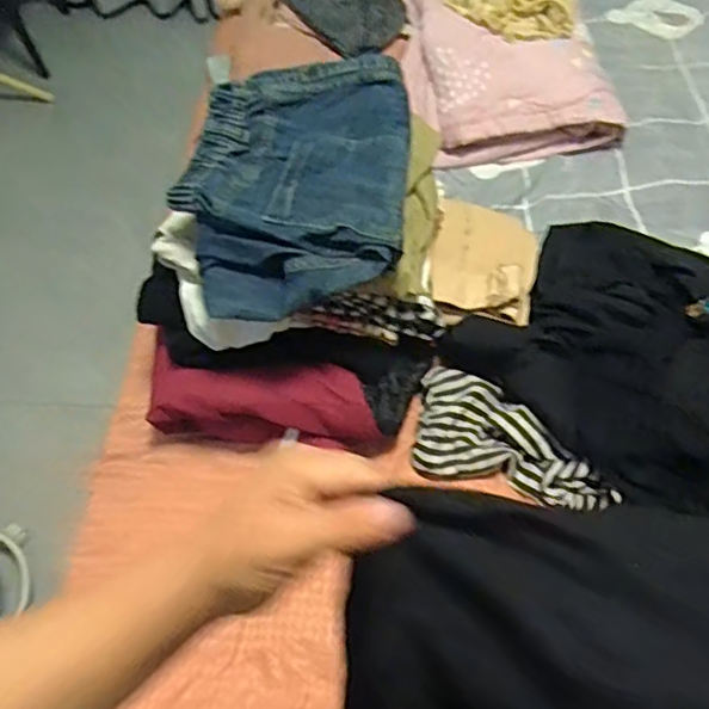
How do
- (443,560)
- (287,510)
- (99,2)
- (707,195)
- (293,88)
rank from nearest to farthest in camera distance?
(443,560) < (287,510) < (293,88) < (707,195) < (99,2)

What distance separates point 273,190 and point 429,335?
0.273 meters

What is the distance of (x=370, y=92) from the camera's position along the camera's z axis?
0.807 meters

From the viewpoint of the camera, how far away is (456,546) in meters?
0.281

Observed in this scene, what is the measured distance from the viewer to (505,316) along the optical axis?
88.8 cm

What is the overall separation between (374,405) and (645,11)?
1.075 meters

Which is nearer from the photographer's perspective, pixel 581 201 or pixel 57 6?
pixel 581 201

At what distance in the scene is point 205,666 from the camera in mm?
758

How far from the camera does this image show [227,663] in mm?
761

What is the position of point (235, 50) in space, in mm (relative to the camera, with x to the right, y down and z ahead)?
(-207, -529, 1174)

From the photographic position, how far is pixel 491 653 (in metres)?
0.274

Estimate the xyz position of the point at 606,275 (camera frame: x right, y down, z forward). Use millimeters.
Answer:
(348, -109, 931)

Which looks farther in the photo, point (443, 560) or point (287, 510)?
point (287, 510)

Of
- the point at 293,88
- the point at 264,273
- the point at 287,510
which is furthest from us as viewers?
the point at 293,88

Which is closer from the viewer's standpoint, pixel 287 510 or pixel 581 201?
pixel 287 510

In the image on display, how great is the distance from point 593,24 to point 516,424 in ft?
3.001

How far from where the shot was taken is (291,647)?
762 millimetres

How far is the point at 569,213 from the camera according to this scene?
108.1 cm

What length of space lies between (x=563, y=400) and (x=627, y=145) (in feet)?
1.728

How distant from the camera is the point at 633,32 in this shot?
4.323 ft

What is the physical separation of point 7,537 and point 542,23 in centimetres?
139.1

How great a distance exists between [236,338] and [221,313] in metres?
0.085

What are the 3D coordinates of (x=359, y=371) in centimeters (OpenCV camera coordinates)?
(0.8, 2.5, 98.0)
